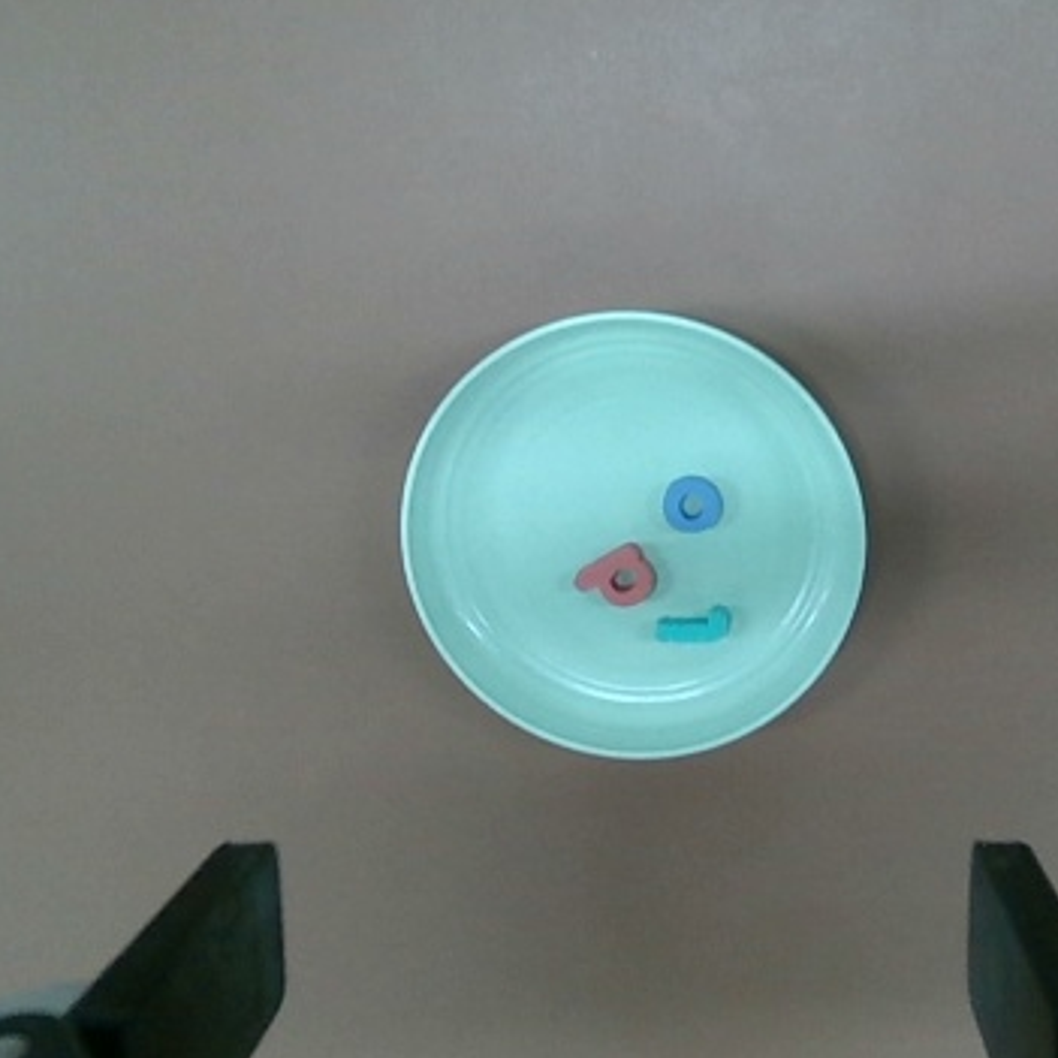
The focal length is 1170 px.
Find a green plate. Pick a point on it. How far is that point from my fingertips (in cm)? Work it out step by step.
Where the fingertips would meet: at (629, 867), depth ≈ 16.4 cm
Green plate: at (550, 459), depth ≈ 51.4 cm
Forward = object depth - fingertip depth = 51.4 - 16.4 = 35.0 cm
Right of the fingertips ≈ -5.7 cm
Down from the fingertips ≈ -4.8 cm
Distance = sqrt(forward^2 + right^2 + down^2) = sqrt(35.0^2 + (-5.7)^2 + (-4.8)^2) = 35.8 cm
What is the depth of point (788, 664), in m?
0.513
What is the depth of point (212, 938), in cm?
13.0
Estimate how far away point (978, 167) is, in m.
0.479
